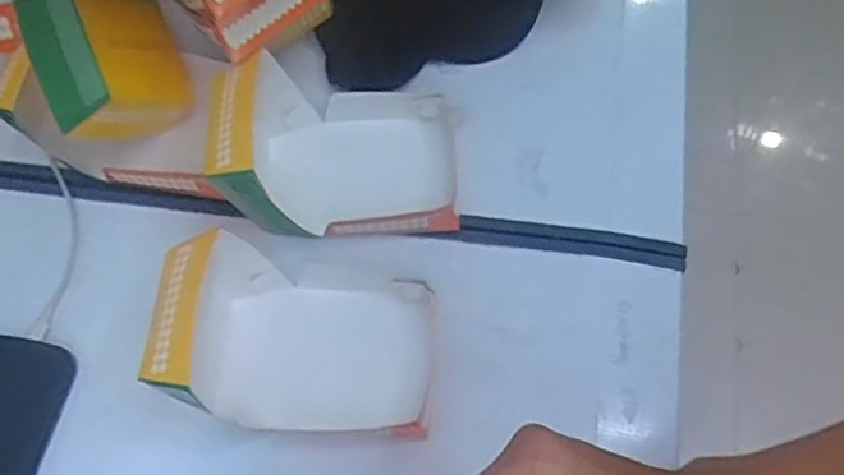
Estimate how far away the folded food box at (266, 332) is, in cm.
52.7
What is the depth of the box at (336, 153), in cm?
58.5
